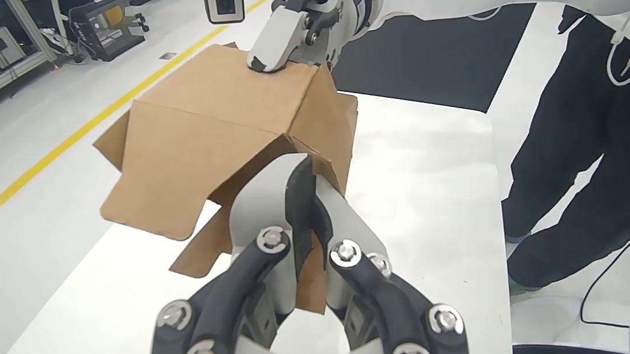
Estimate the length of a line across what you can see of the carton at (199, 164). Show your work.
True span ≈ 15.6 cm
Edge pixels: (108, 219), (334, 85)
Apparent span = sqrt((334 - 108)^2 + (219 - 85)^2) = 263 px
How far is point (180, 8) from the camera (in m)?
3.220
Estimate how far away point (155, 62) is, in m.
2.305
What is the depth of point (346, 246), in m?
0.088
